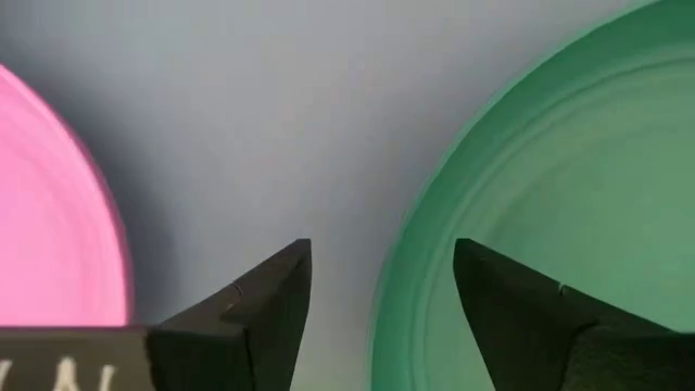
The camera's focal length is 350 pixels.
(1) how do i move the hand so it points straight at the translucent green plate at x=563, y=185, left/right and up/down
(Unit: centimeters)
Solution: 7 cm right / 2 cm up
(2) Which way must you shift to be aligned with the hot pink plate at x=63, y=254: left or right?
Solution: left
(3) Teleop check — nudging the hand 1 cm forward, would it still be short of the translucent green plate at x=563, y=185?
Solution: yes
(4) Measured only along the gripper's pointing direction, how far away from the fingertips is the hot pink plate at x=63, y=254, in centimeters?
Solution: 3 cm
